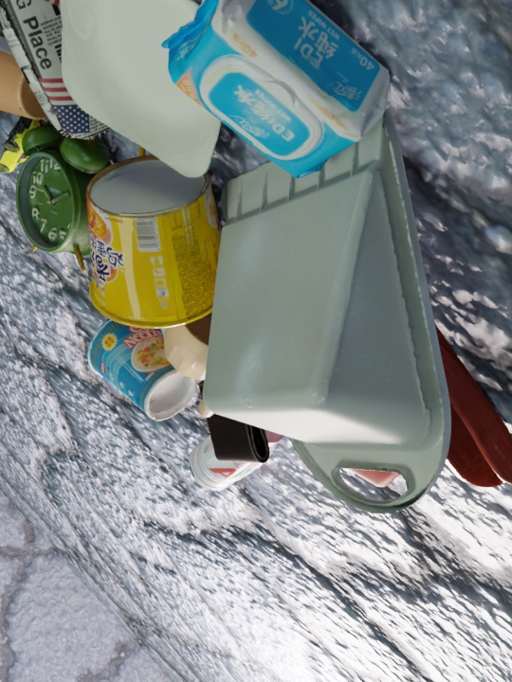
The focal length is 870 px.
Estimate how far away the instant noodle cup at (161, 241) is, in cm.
78.3
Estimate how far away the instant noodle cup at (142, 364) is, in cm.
100.7
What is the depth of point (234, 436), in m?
0.930
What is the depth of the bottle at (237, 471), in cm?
104.1
